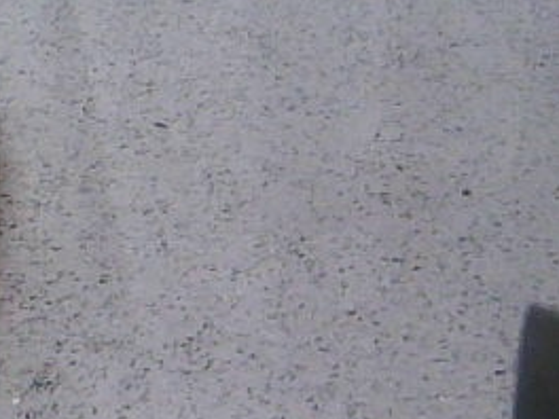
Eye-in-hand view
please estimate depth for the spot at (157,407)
approximately 329 mm

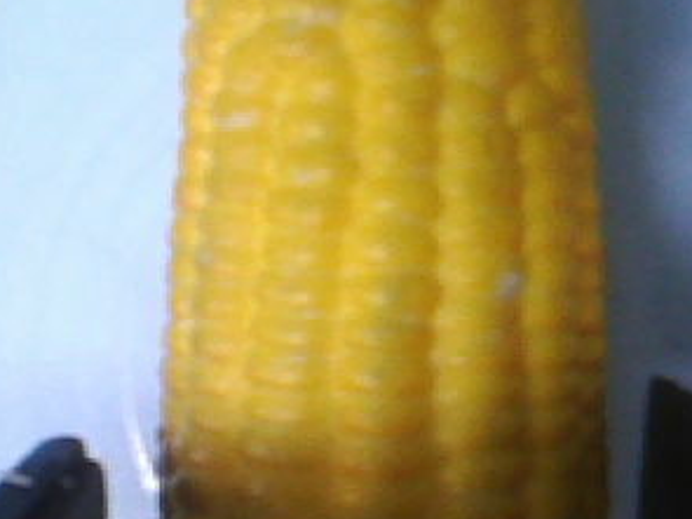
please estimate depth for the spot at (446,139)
approximately 106 mm

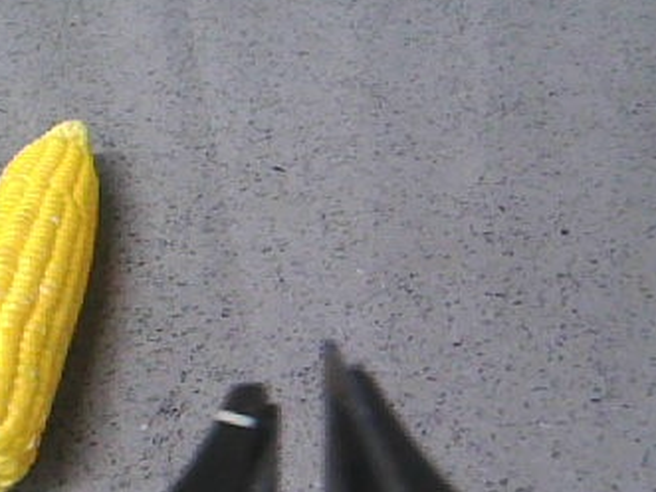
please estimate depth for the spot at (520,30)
approximately 504 mm

